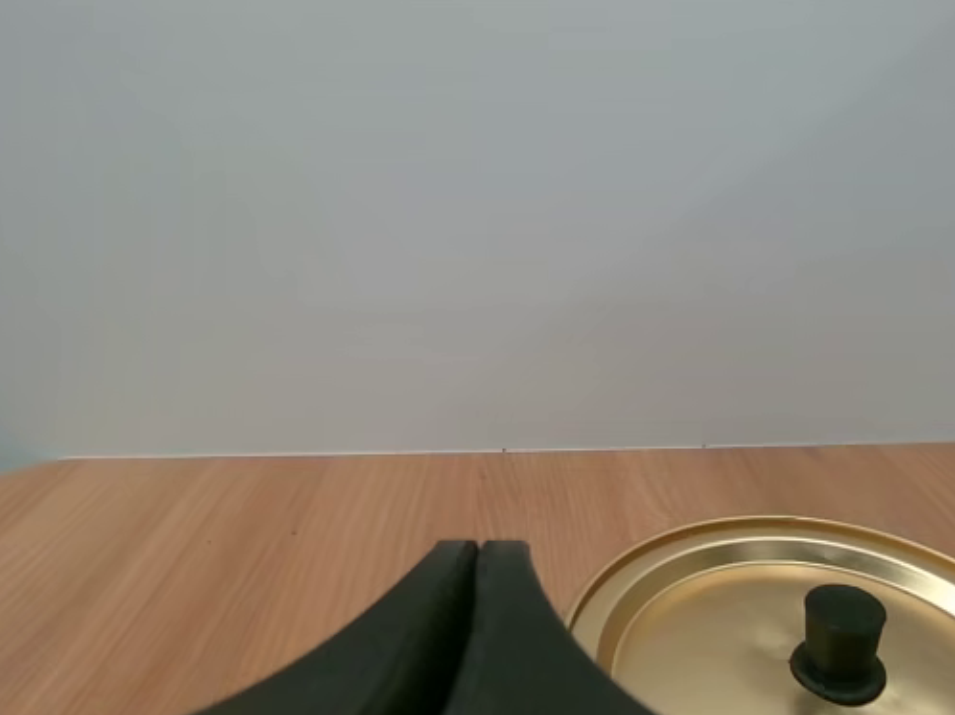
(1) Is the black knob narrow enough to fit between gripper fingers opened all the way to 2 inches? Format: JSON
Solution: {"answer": true}
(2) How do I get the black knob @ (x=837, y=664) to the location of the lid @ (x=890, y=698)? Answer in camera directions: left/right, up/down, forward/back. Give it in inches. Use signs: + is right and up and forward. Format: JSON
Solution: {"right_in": 0.6, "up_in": -0.4, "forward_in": 0.1}
